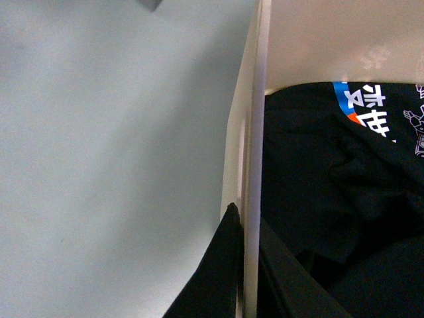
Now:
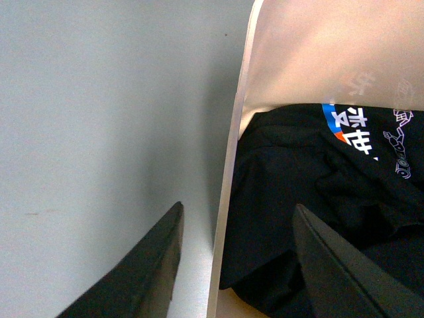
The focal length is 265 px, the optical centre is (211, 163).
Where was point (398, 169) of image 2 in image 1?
[418, 151]
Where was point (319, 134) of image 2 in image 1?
[332, 117]
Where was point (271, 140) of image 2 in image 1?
[278, 126]
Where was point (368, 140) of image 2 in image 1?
[385, 121]
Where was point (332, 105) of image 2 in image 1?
[344, 83]
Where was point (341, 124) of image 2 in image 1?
[354, 105]
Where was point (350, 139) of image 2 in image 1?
[365, 121]
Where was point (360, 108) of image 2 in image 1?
[377, 86]
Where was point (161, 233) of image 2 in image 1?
on the gripper
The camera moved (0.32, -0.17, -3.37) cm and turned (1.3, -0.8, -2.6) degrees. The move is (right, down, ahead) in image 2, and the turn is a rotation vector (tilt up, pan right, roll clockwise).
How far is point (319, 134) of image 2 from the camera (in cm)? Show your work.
Match in image 1: (332, 117)
Lens distortion: small
Corrected for the turn = (332, 117) rotated by (-1.3, 0.8, 2.6) degrees = (338, 129)
Parallax in x = 338 - 319 = 19 px
Pixels from centre = 338 - 211 = 127 px
Depth = (focal length × move right - pixels from centre × move ahead) / parallax = (265 × 0.32 - 127 × (-3.37)) / 19 = (84.8 - (-427.99)) / 19 = 512.79 / 19 = 27.0 cm
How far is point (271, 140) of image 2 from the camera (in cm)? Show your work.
Match in image 1: (278, 126)
Lens distortion: small
Corrected for the turn = (278, 126) rotated by (-1.3, 0.8, 2.6) degrees = (283, 135)
Parallax in x = 283 - 271 = 12 px
Pixels from centre = 283 - 211 = 72 px
Depth = (focal length × move right - pixels from centre × move ahead) / parallax = (265 × 0.32 - 72 × (-3.37)) / 12 = (84.8 - (-242.64)) / 12 = 327.44 / 12 = 27.3 cm
